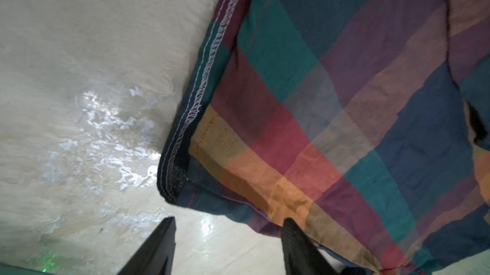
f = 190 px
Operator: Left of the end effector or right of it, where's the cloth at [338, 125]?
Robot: right
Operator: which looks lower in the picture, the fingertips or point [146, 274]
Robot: In the picture, point [146, 274] appears lower than the fingertips.
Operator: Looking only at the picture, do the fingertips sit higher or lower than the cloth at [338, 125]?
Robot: The fingertips are lower in the picture.
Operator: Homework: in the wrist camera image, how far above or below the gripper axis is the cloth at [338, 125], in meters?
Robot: You need 0.017 meters up.
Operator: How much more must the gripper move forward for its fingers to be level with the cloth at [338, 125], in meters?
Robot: 0.074 meters forward.
